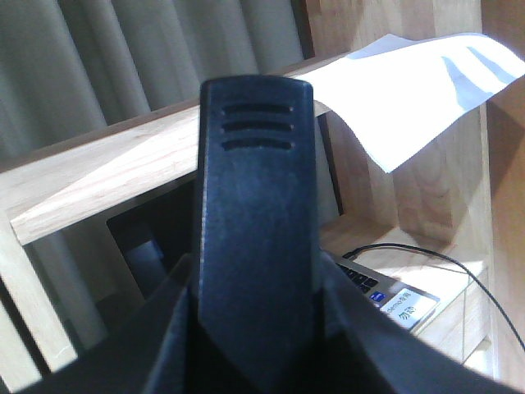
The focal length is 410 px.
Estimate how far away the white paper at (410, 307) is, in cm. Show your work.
Physical size: about 5.2 cm
Edges: (397, 294), (421, 318)
Size in pixels = sqrt((421 - 397)^2 + (318 - 294)^2) = 34 px
Depth = focal length * physical size / size in pixels = 410 * 5.2 / 34 = 62.7 cm
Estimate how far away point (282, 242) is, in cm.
9.7
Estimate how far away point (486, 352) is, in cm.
74.7
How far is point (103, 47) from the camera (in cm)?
64.3
